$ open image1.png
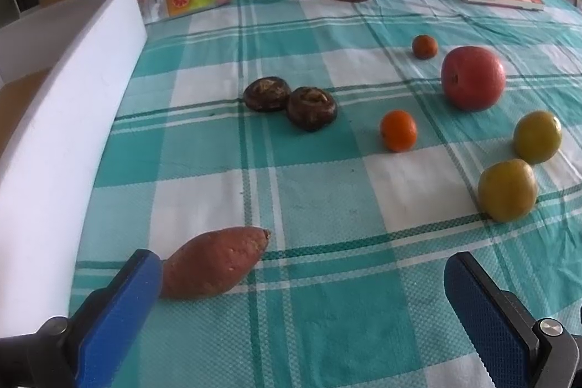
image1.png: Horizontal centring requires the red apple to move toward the left.
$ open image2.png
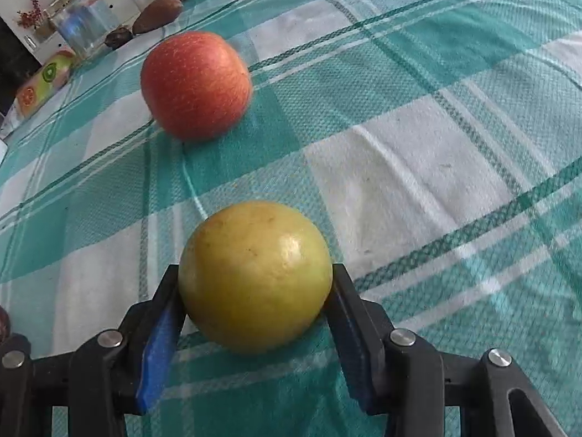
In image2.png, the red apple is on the left.
